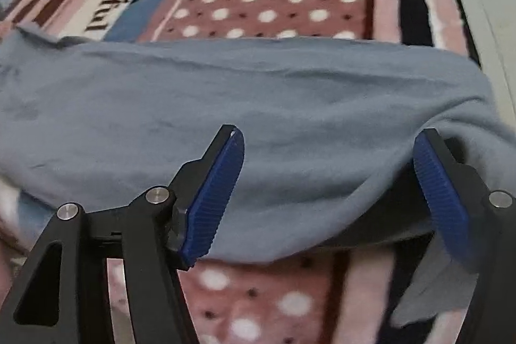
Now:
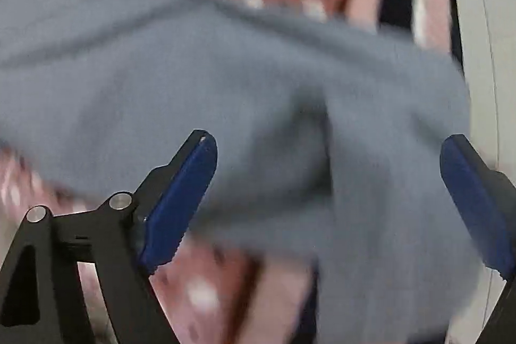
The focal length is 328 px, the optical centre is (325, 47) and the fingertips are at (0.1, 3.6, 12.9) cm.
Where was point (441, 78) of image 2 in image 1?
[466, 75]
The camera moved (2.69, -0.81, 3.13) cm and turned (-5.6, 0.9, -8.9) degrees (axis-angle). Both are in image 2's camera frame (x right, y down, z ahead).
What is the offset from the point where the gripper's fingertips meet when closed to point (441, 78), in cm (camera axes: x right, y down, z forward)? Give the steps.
Match in image 1: (466, 75)
Lens distortion: too large to triangulate
Depth by eye ≈ 24.7 cm
Right of the camera ≈ 9.2 cm
Down from the camera ≈ 2.4 cm
Offset = (right, down, depth) − fingertips = (9.2, 2.4, 24.7) − (0.1, 3.6, 12.9) = (9.1, -1.2, 11.8) cm
Would the fingertips close on that exact spot? no
